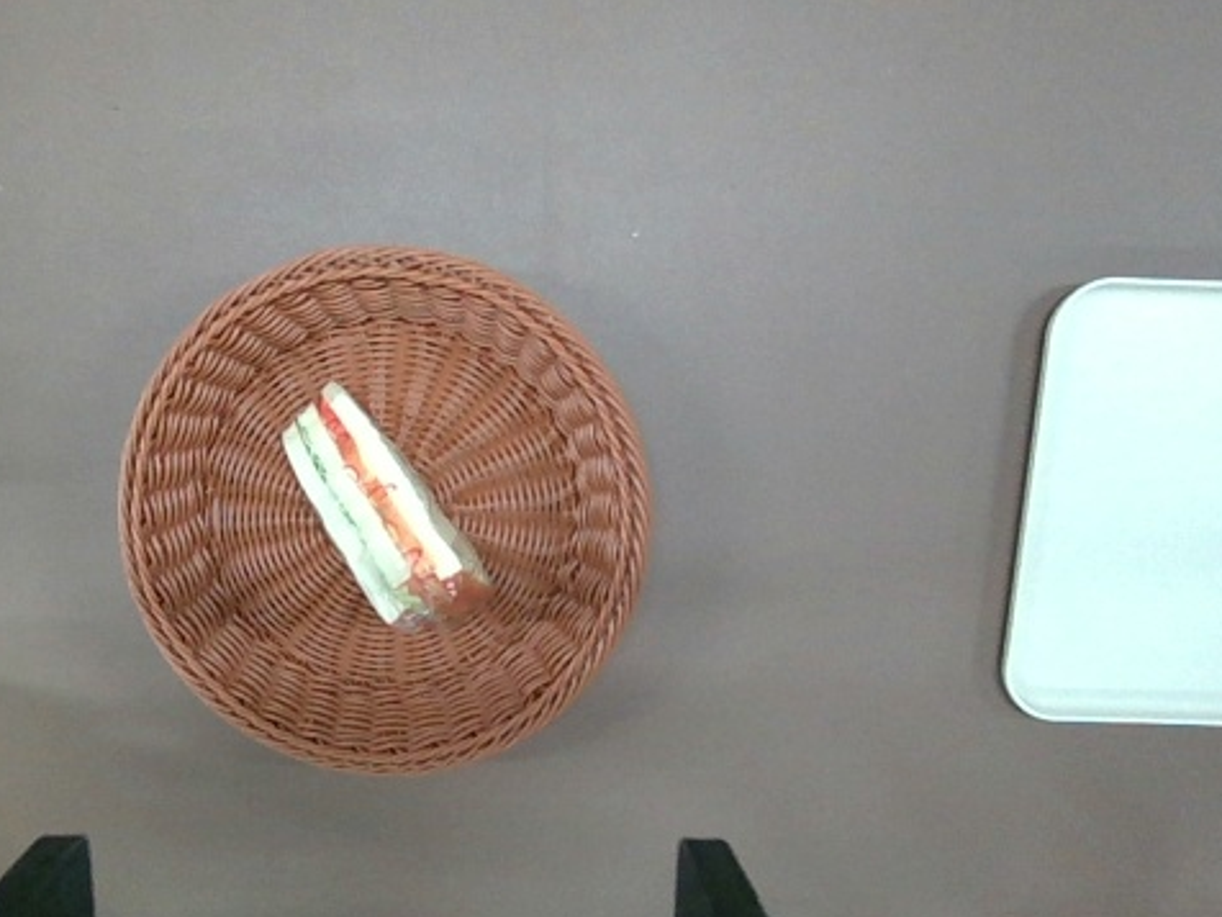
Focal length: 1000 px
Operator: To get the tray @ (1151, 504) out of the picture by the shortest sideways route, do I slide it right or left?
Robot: right
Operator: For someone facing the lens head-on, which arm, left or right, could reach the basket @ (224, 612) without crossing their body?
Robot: right
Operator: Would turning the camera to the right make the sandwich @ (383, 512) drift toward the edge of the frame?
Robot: yes
